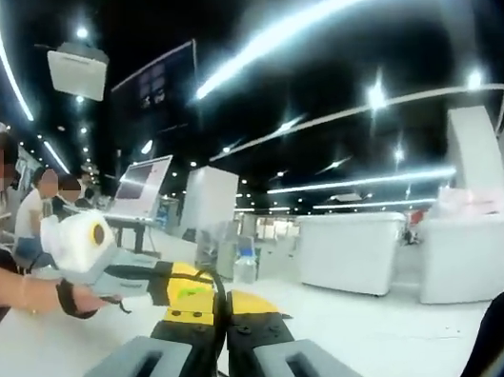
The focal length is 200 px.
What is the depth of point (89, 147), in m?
4.35
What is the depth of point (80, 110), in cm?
297.5
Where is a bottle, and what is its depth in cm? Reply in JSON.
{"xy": [245, 267], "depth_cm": 50.6}
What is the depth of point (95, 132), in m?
3.73
